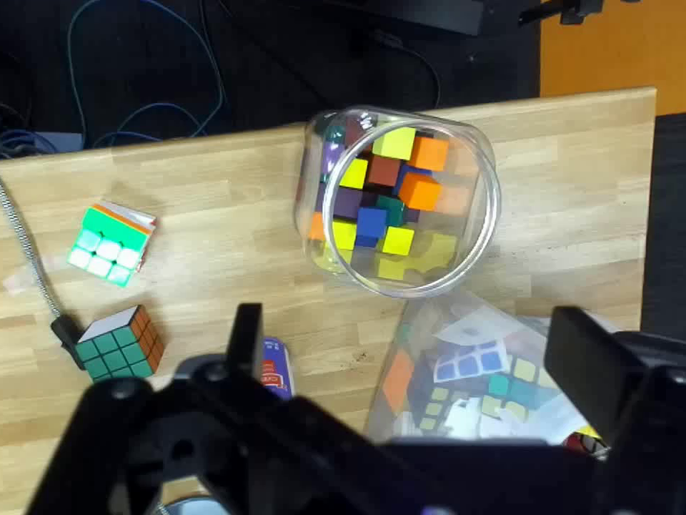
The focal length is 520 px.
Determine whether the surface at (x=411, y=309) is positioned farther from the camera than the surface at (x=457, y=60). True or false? false
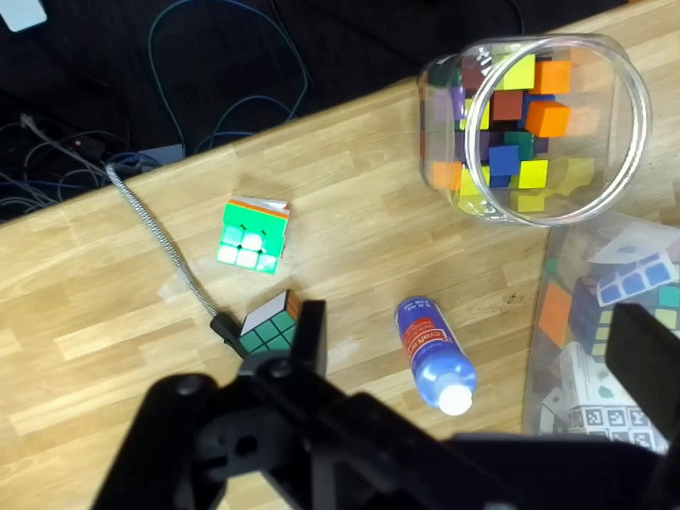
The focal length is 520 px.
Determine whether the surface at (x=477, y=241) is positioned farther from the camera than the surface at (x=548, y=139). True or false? true
